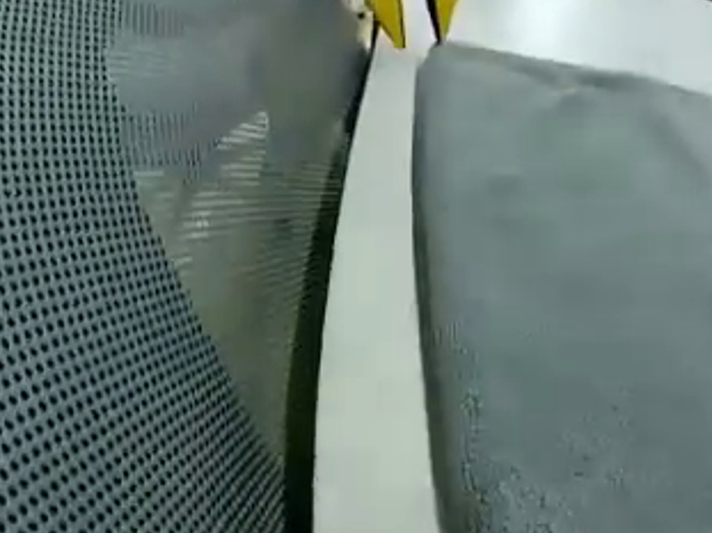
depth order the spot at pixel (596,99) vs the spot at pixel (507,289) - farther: the spot at pixel (596,99)
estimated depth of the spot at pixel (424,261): 197 millimetres
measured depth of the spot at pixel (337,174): 257 millimetres
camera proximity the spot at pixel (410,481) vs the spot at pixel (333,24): the spot at pixel (410,481)
